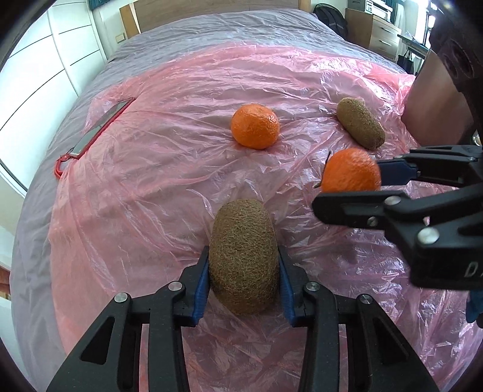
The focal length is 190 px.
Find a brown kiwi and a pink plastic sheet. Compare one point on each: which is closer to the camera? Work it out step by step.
Brown kiwi: pixel (244, 251), depth ≈ 9.2 cm
Pink plastic sheet: pixel (136, 206), depth ≈ 13.5 cm
Depths: 9.2 < 13.5
Closer: brown kiwi
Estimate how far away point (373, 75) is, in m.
0.240
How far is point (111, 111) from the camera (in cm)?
26.1
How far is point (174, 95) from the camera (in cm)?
20.9
